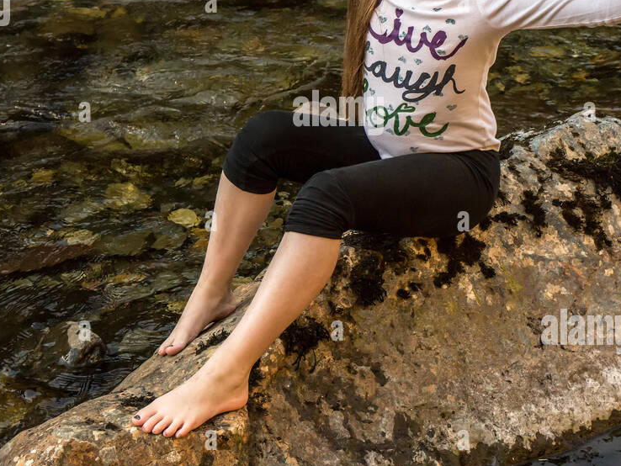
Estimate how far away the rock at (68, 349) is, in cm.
388.1
